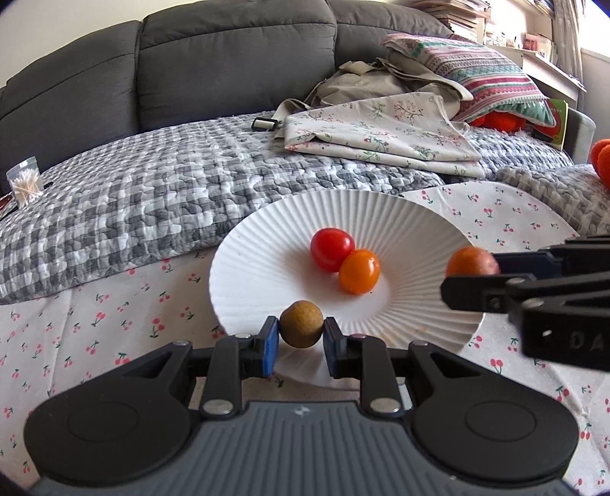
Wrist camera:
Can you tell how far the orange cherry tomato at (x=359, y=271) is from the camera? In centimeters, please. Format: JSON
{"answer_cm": 22.2}
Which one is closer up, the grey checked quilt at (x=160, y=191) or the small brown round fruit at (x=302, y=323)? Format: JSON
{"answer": "small brown round fruit"}
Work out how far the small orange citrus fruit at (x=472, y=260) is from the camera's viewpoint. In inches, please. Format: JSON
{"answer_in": 5.3}
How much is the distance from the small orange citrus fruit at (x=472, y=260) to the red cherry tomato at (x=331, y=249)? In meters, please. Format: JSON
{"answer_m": 0.123}
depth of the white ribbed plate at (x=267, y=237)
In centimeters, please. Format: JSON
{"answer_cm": 26.2}
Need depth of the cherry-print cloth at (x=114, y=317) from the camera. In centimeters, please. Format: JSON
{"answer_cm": 22.5}
